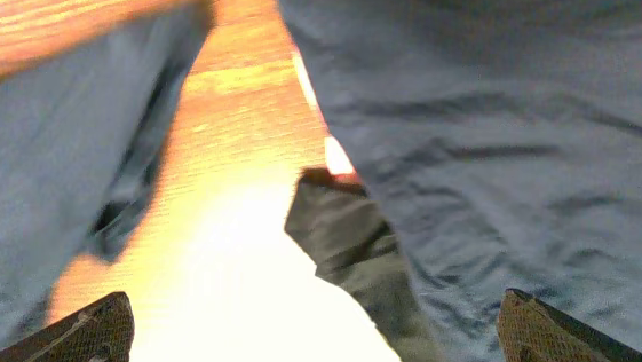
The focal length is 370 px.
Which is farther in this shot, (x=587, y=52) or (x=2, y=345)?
(x=2, y=345)

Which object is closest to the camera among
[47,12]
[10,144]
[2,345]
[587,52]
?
[587,52]

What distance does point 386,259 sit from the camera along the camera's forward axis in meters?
0.232

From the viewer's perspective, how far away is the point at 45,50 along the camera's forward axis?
0.270 m

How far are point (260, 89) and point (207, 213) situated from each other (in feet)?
0.326

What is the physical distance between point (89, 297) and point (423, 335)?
267 millimetres

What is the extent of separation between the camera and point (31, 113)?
0.280 m

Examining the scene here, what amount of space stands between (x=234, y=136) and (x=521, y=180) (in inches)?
7.23

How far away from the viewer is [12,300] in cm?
31.3

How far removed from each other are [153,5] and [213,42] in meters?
0.050

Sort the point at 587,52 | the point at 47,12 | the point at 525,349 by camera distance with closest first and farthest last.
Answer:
1. the point at 525,349
2. the point at 587,52
3. the point at 47,12

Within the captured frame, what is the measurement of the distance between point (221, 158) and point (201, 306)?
0.120 m

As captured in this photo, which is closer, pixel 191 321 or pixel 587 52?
pixel 587 52

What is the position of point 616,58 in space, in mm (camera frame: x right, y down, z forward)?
(146, -60, 186)

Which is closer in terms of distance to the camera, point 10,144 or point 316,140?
point 316,140

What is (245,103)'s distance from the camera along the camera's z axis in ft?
0.848

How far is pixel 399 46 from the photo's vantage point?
0.686 feet

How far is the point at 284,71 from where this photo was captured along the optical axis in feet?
0.823

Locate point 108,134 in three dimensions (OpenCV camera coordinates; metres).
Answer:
(-0.160, -0.035, 0.275)

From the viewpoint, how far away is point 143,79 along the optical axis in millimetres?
264

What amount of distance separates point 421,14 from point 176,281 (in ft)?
0.835

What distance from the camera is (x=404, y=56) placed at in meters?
0.209

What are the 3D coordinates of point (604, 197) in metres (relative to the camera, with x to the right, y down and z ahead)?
(0.156, 0.009, 0.206)
